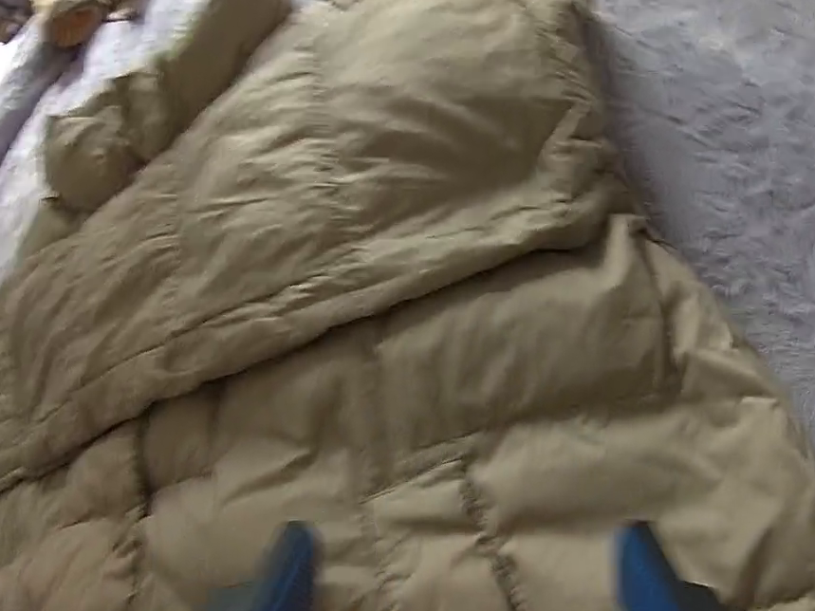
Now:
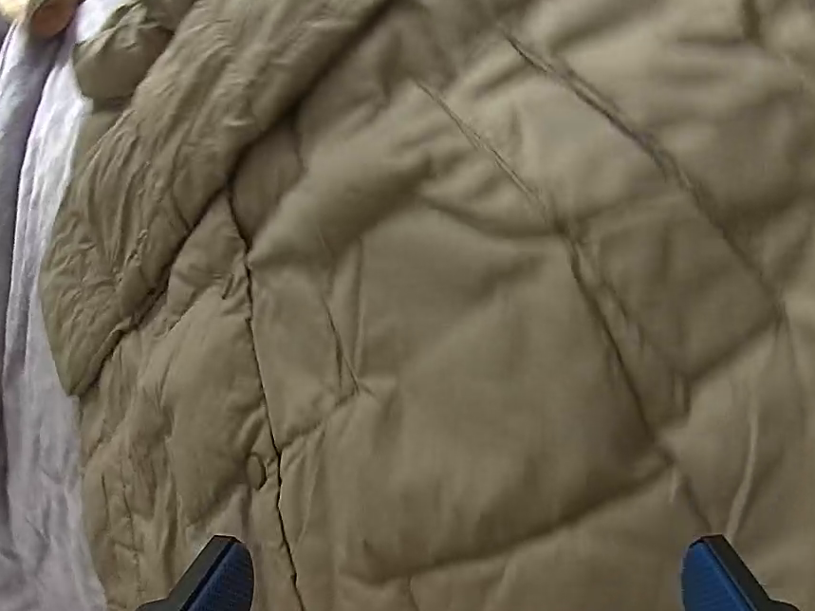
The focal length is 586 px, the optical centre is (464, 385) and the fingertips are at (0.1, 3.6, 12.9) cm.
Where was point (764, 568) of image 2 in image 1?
out of view
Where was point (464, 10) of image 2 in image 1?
[422, 398]
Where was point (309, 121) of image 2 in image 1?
[231, 416]
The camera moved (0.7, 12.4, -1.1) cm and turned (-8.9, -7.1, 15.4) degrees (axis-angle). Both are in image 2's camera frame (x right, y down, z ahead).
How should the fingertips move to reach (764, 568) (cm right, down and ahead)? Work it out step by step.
Same point in image 1: out of view, so can't triangulate
Depth by eye ≈ 13.2 cm
Right of the camera ≈ 7.8 cm
Down from the camera ≈ 4.8 cm
Offset = (right, down, depth) - fingertips = (7.8, 4.8, 13.2) - (0.1, 3.6, 12.9) = (7.7, 1.2, 0.3) cm
Would the fingertips close on that exact spot? no
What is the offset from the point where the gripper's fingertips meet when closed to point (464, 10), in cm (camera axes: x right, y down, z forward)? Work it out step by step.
Same point in image 1: (422, 398)
Lens distortion: too large to triangulate
Depth by eye ≈ 19.8 cm
Right of the camera ≈ 0.0 cm
Down from the camera ≈ -14.9 cm
Offset = (right, down, depth) - fingertips = (0.0, -14.9, 19.8) - (0.1, 3.6, 12.9) = (-0.1, -18.5, 6.9) cm
Would the fingertips close on that exact spot? no
